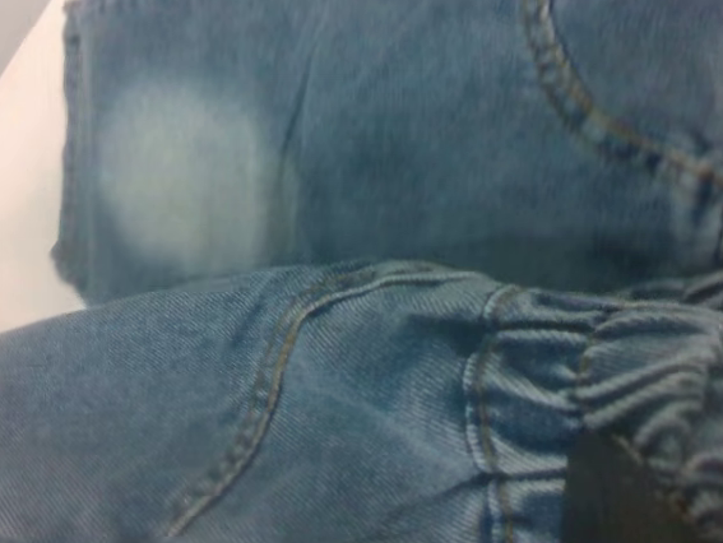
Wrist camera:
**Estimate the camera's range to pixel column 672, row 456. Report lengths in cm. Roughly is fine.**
13 cm

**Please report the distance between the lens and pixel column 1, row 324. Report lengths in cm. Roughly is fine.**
65 cm

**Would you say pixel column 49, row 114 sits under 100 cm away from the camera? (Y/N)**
Y

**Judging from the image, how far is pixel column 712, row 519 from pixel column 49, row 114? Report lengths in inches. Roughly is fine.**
21 in

